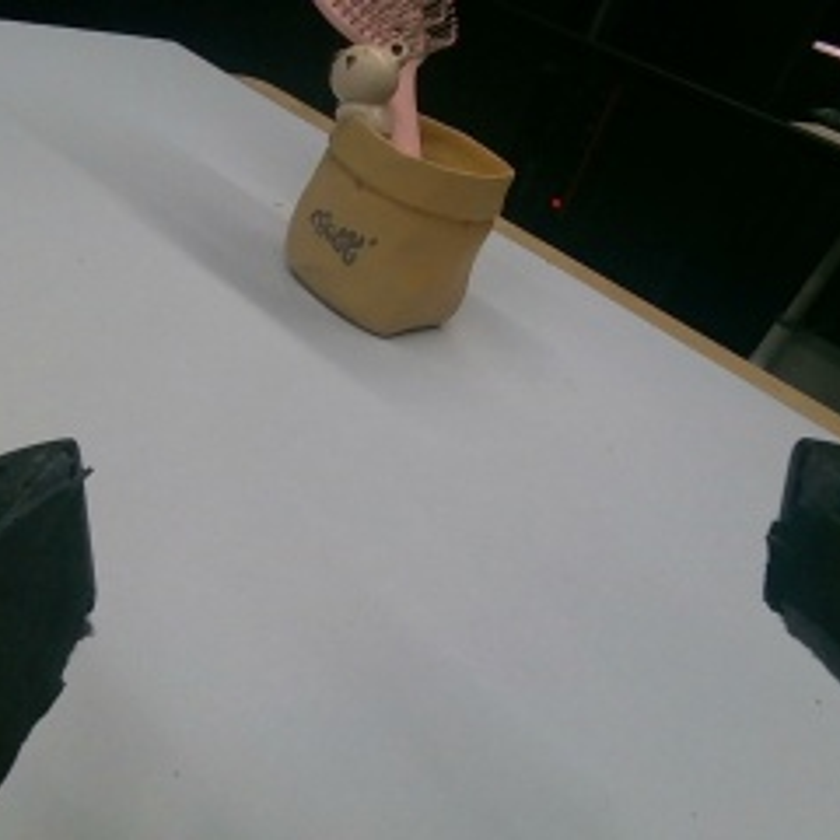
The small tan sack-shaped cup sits 12 inches from the camera.
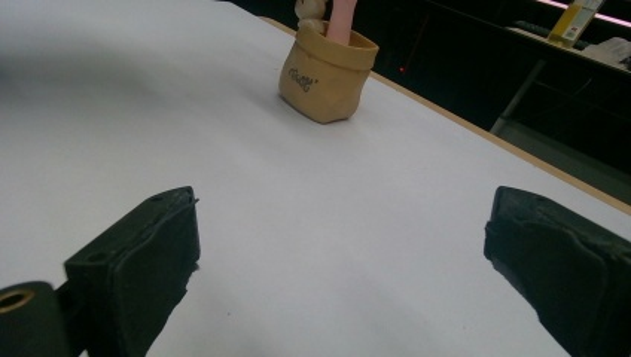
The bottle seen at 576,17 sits 40 inches from the camera.
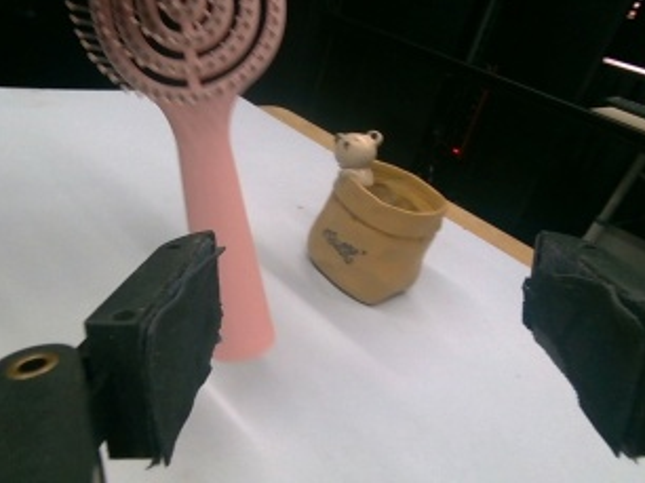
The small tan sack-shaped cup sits 11 inches from the camera.
